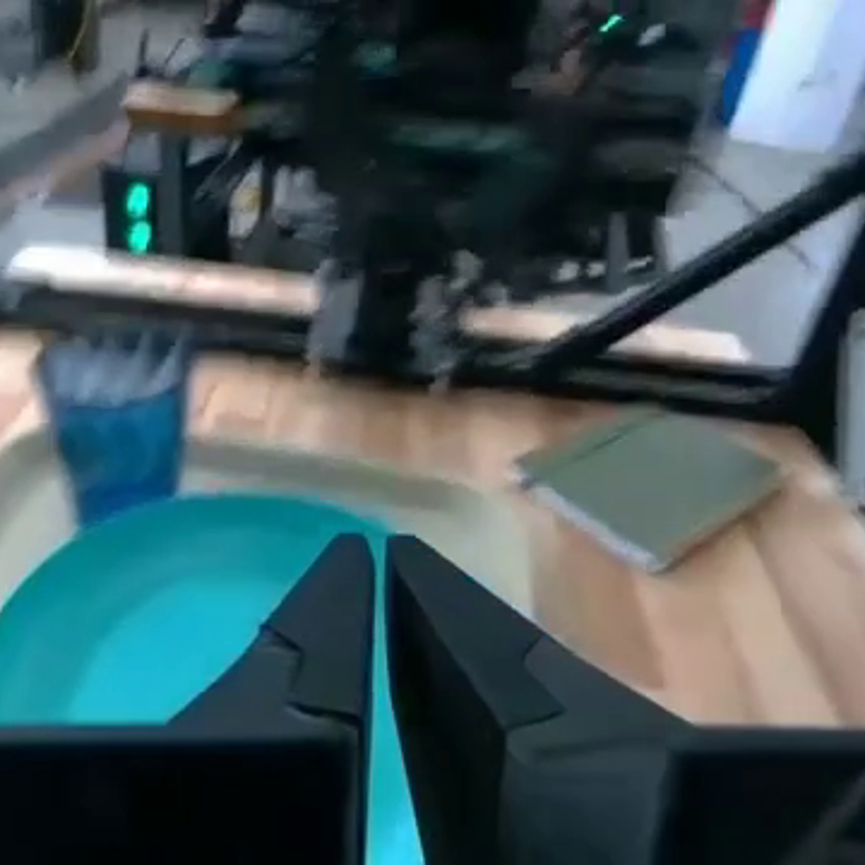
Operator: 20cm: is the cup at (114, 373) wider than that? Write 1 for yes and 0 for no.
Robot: 0
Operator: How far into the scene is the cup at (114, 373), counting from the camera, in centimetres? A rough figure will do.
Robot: 46cm
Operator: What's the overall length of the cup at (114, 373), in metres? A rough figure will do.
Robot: 0.10m
